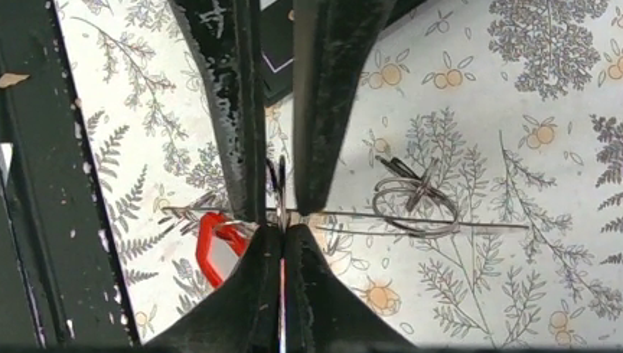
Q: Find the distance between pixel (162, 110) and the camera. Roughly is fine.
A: Roughly 39 cm.
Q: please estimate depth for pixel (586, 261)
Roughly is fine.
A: Roughly 36 cm.
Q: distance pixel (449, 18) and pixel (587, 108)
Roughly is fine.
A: Roughly 9 cm.
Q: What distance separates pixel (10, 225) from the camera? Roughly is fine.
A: Roughly 40 cm.
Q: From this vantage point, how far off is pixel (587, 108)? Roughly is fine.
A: Roughly 36 cm.
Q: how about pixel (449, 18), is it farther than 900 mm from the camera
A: No.
